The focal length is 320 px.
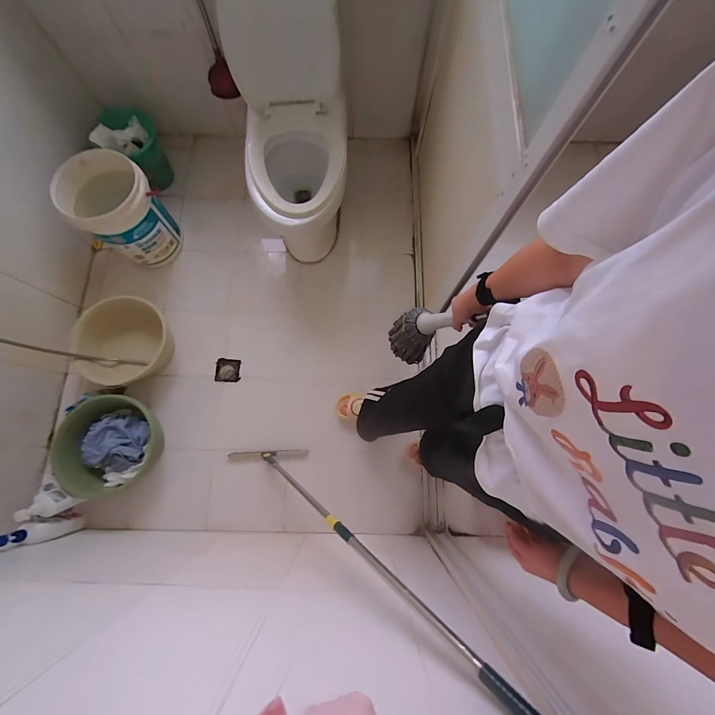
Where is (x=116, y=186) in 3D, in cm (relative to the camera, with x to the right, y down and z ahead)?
(-94.3, -67.1, 123.8)

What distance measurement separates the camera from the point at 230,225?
1.513 metres

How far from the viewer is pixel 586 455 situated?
0.228m

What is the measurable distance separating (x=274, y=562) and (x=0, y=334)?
128.9 centimetres

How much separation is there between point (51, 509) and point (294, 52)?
1.653 meters

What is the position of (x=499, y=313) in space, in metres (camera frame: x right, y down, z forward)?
(0.204, -0.062, 0.453)

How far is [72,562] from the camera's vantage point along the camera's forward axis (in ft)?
3.057

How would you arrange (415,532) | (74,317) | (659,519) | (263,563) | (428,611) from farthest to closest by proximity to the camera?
1. (74,317)
2. (415,532)
3. (263,563)
4. (428,611)
5. (659,519)

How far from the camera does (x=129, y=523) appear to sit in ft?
3.972

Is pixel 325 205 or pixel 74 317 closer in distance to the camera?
pixel 325 205

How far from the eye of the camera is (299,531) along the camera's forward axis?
1.233 meters

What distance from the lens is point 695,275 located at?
0.527 feet

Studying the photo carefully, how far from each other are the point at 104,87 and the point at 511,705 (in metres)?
2.345

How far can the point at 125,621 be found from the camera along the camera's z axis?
2.116 ft

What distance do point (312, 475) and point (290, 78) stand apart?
140.5 centimetres

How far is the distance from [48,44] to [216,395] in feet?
4.949

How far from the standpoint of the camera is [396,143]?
1473mm

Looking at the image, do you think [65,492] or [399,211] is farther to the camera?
[399,211]

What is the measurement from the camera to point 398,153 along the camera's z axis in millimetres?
1444

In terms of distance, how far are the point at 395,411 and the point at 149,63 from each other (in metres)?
1.750

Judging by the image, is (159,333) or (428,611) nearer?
(428,611)

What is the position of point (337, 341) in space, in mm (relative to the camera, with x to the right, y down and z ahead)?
(-95, -73, 1468)

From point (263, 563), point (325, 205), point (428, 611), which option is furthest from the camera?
point (325, 205)
